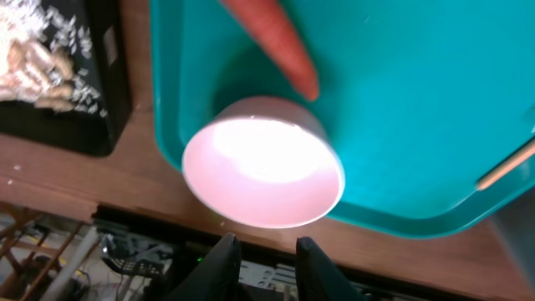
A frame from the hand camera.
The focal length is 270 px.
**Is the bowl located at x=262, y=170 less than 0.3 meters away from the gripper tips or not? Write 1 for yes and 0 for no.**
1

